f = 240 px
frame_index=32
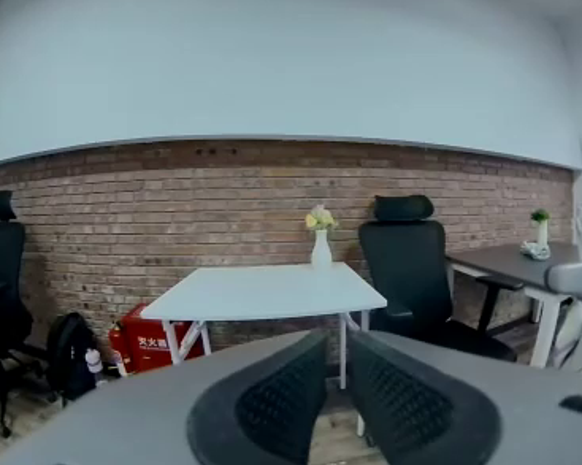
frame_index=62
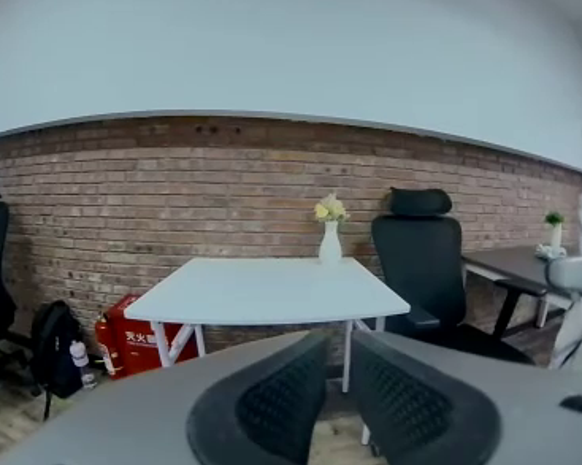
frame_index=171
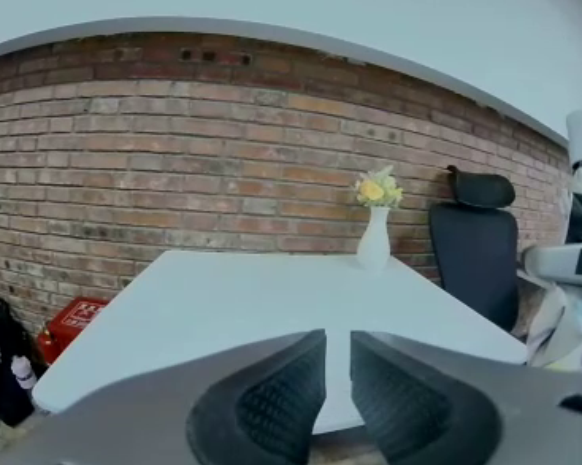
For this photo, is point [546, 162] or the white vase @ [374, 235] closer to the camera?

white vase @ [374, 235]

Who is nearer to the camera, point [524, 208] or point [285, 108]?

point [285, 108]

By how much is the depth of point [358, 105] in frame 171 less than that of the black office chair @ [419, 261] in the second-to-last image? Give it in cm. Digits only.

31.9

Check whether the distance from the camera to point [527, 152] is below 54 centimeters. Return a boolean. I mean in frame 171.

False

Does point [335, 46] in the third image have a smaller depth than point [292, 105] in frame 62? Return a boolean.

True

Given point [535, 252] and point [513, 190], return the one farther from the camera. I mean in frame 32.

point [513, 190]

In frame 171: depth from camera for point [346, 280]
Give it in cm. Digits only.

66.7

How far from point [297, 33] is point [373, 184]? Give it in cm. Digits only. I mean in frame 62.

86.5

